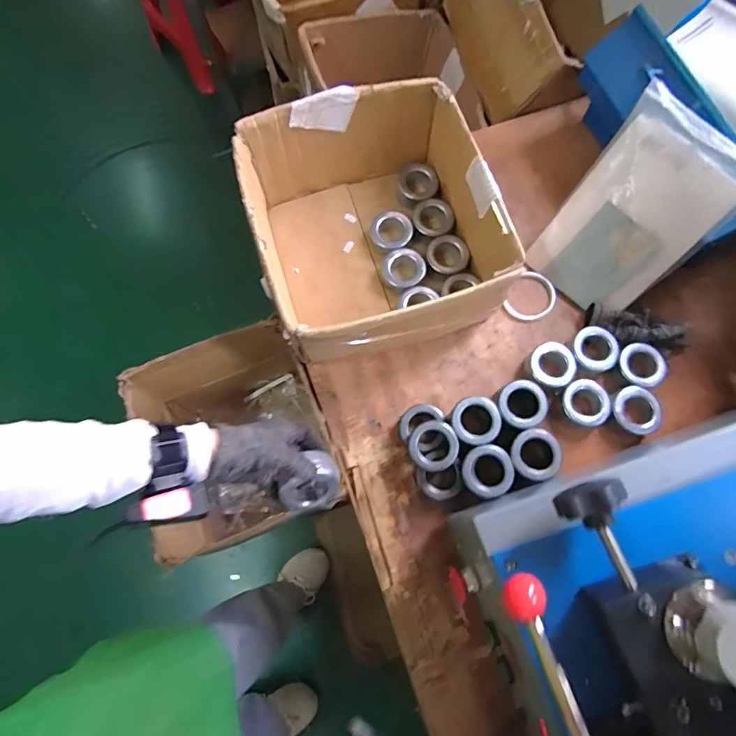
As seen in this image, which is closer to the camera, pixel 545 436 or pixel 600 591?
pixel 600 591

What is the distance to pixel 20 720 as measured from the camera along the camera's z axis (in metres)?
0.433

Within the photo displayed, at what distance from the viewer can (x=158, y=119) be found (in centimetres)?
161.2

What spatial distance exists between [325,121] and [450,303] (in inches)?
13.56

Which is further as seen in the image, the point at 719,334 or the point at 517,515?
the point at 719,334

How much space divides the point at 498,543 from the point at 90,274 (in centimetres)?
217.8

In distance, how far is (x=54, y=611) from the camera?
1.085 meters

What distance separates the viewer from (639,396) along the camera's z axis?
0.661m

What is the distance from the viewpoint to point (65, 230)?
1.873 meters

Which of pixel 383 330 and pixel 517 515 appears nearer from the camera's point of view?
pixel 517 515

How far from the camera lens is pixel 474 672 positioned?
1.965 feet

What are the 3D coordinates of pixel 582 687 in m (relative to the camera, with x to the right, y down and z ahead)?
(0.202, 0.302, 0.426)

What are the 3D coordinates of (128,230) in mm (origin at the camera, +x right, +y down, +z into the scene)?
(-1033, -593, 1948)

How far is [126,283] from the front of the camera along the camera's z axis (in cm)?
210.8

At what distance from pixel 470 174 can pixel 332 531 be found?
99.0 cm

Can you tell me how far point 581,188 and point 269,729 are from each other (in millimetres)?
1269

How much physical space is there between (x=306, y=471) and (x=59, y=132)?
1.901 meters

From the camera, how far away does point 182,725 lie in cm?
55.9

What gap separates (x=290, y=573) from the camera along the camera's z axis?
119.8 centimetres

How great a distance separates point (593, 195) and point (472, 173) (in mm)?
196

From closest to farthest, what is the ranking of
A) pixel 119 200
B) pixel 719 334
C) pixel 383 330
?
pixel 383 330 < pixel 719 334 < pixel 119 200

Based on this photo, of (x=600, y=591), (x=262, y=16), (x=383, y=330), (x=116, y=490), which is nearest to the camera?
(x=116, y=490)

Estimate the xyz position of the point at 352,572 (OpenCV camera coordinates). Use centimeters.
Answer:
(-4.1, 55.8, 123.3)
